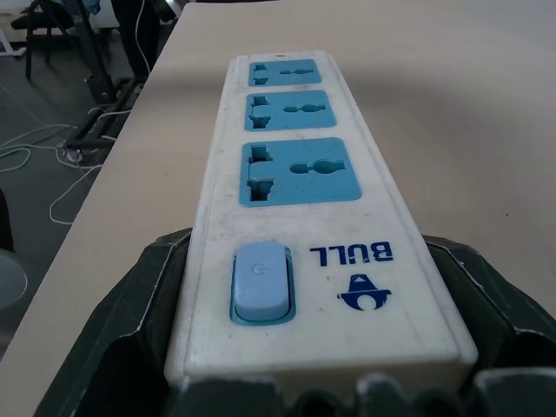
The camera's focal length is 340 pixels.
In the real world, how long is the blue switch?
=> about 0.6 inches
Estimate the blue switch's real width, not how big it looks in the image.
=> about 0.4 inches
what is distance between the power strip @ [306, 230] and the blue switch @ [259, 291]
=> about 0.8 inches
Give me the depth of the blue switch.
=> about 2.6 inches
